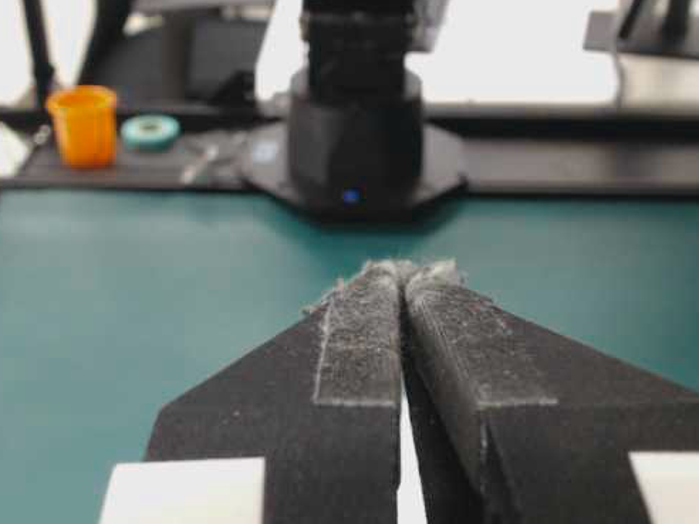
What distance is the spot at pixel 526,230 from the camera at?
The spot at pixel 526,230 appears at a camera distance of 30.2 inches.
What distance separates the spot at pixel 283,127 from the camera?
The range from the camera to the spot at pixel 283,127 is 33.4 inches.
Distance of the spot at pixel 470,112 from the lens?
The z-distance from the camera to the spot at pixel 470,112 is 35.7 inches.
